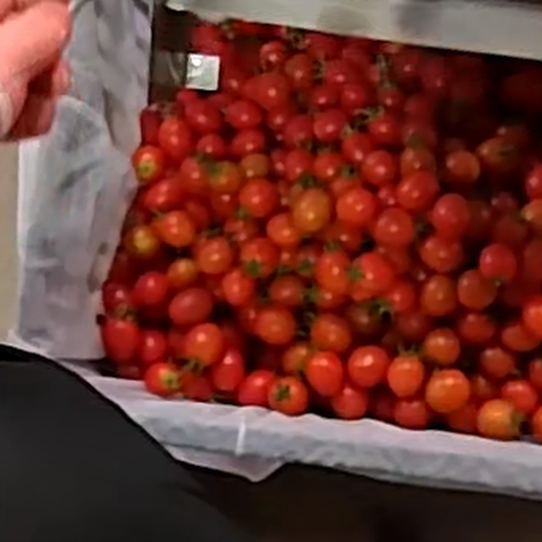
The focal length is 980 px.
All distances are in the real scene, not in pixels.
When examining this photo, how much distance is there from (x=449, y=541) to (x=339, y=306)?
28.1cm

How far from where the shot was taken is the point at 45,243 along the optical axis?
60.6 cm

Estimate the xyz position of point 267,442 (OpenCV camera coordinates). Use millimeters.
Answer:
(-2, 101, 580)

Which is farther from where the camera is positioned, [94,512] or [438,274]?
[438,274]

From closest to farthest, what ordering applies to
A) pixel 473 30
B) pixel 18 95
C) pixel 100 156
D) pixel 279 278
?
pixel 18 95, pixel 473 30, pixel 100 156, pixel 279 278

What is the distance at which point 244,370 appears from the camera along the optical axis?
0.706 meters

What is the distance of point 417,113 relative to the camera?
703 mm

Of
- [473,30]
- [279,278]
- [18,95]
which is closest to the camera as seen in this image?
[18,95]

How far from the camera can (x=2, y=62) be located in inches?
16.45

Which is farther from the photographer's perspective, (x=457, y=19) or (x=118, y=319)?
(x=118, y=319)

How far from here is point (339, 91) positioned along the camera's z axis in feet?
2.368

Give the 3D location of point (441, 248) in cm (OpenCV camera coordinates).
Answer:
(11.2, -1.5, 64.1)

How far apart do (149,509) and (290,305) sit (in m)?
0.263

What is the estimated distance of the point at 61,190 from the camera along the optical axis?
2.008 ft

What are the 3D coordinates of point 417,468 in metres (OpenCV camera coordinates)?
(0.084, 0.113, 0.564)

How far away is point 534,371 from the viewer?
65.3 cm

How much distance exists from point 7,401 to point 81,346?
0.754 ft

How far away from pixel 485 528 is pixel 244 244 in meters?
0.343

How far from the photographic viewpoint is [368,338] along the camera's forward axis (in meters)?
0.680

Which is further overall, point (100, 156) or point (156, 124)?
point (156, 124)

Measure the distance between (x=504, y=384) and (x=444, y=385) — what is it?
0.044 m

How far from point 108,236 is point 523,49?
312mm

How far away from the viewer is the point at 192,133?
2.415 feet
